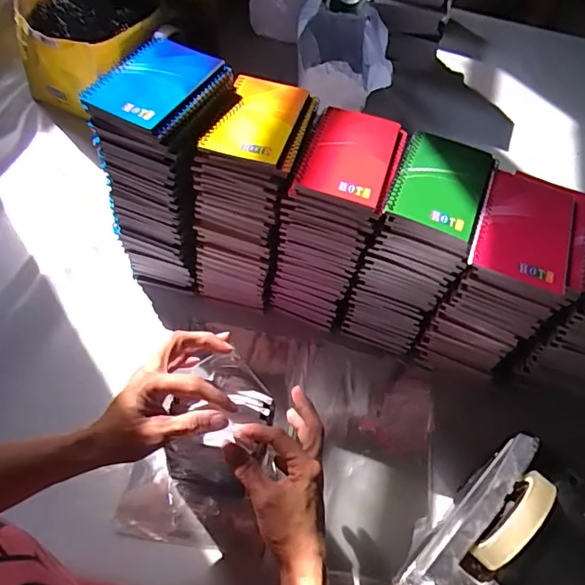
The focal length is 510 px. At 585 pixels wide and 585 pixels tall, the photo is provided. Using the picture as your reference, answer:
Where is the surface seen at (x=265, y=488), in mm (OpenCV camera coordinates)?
(-21, 156, 403)

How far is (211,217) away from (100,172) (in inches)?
12.83

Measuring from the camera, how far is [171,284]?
0.666 metres

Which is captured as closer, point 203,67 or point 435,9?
point 203,67

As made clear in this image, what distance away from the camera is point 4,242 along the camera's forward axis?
67.4cm

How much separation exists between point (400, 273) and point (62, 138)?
59.8cm

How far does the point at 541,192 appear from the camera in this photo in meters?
0.491

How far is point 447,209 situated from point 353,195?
88mm

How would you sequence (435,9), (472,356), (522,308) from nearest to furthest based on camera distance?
(522,308)
(472,356)
(435,9)

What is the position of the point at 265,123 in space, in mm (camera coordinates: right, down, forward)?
(-27, -170, 511)

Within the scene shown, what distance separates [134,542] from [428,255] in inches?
15.98

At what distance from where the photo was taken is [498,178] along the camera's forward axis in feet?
1.655

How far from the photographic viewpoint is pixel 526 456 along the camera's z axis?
49.8 centimetres

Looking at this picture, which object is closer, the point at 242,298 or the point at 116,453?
the point at 116,453

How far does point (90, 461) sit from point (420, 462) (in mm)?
491

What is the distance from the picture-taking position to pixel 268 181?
1.620 ft

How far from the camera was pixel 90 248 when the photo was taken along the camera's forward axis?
2.594 feet

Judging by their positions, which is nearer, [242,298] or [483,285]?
[483,285]

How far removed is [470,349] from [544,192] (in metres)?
0.192

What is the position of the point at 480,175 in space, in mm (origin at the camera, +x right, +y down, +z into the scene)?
(188, -118, 508)

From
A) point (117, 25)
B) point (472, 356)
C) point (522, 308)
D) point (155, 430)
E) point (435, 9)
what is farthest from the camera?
point (435, 9)

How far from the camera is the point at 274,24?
0.967 metres

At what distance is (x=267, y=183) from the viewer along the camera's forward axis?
0.494m
